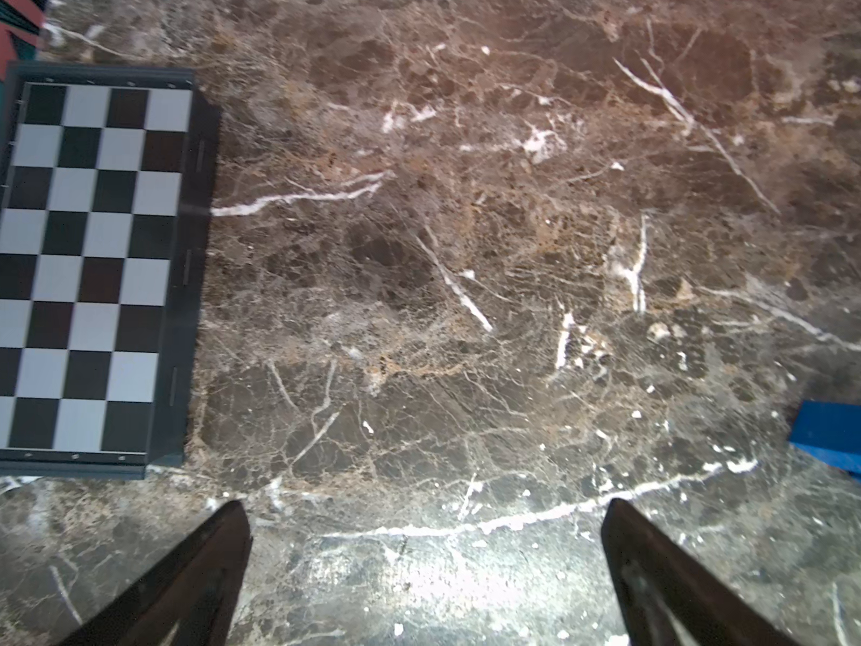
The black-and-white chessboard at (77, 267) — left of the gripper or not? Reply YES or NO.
YES
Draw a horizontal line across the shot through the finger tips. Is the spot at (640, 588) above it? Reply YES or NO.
NO
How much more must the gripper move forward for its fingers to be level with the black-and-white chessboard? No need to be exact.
15cm
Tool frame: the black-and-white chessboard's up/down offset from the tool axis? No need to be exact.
up: 1cm
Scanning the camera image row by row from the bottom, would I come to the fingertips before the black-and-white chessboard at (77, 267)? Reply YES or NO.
YES
